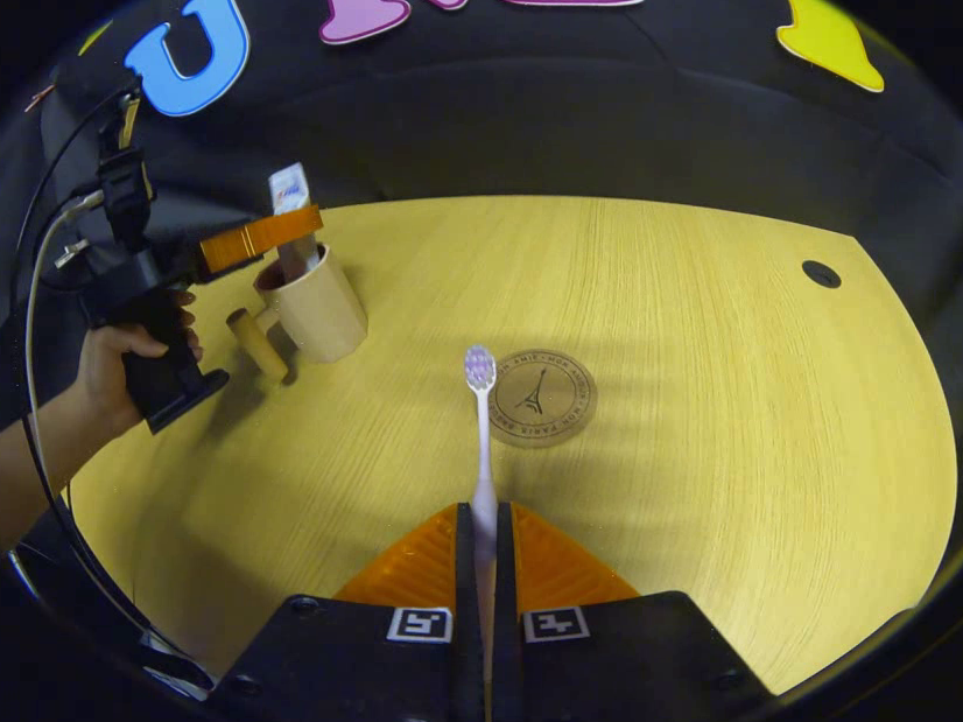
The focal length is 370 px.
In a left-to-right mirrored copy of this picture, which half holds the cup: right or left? right
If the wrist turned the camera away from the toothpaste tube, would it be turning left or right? right
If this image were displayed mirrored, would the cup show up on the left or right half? right
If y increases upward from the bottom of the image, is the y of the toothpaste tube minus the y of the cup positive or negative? positive
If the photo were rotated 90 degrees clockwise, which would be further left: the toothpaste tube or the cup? the cup
